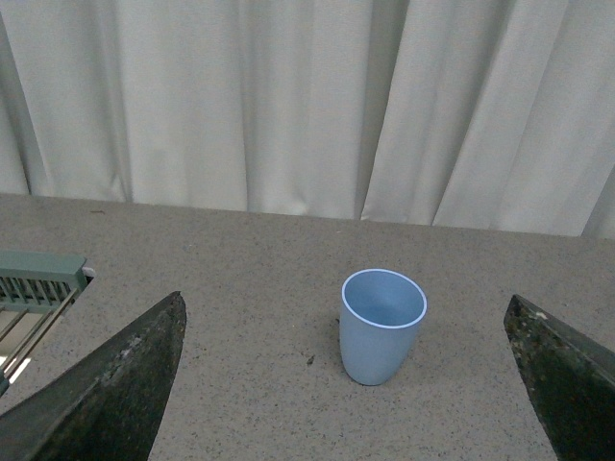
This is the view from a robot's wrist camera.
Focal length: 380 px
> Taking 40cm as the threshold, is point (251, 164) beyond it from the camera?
yes
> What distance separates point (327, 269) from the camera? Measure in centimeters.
55.5cm
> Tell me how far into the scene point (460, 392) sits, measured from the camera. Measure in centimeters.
39.8cm
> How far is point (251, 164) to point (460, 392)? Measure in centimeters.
45.7cm
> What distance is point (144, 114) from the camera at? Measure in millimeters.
594mm
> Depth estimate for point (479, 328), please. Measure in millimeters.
477mm
